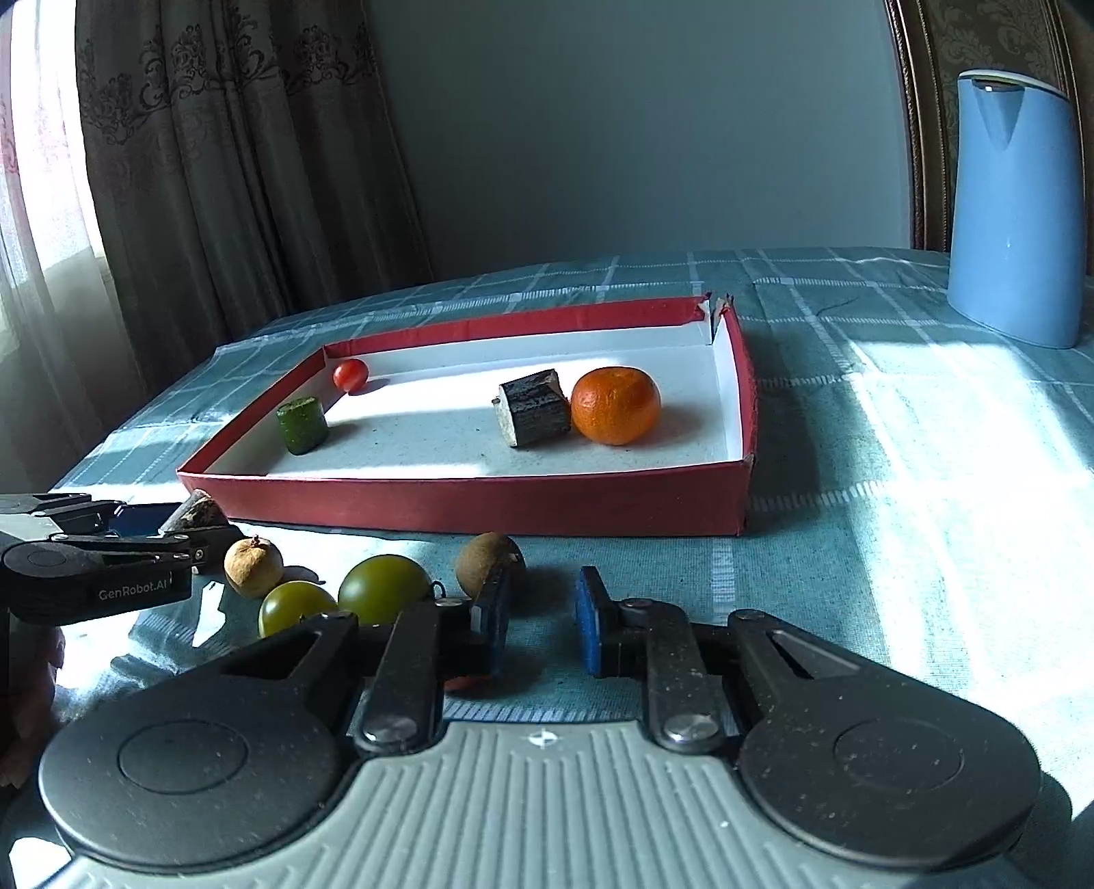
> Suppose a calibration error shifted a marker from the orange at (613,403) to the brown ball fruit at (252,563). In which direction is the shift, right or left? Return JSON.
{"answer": "left"}
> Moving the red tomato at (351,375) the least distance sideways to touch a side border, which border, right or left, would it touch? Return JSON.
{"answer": "left"}
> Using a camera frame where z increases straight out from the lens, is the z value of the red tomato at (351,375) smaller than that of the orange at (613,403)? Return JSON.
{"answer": "no"}
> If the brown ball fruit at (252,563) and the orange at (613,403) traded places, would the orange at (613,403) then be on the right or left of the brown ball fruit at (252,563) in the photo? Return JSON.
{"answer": "left"}
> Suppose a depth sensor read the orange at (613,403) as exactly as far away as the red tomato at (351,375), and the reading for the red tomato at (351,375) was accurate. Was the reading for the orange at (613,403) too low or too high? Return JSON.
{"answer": "too high"}
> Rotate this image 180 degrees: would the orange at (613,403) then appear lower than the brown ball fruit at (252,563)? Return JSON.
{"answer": "yes"}
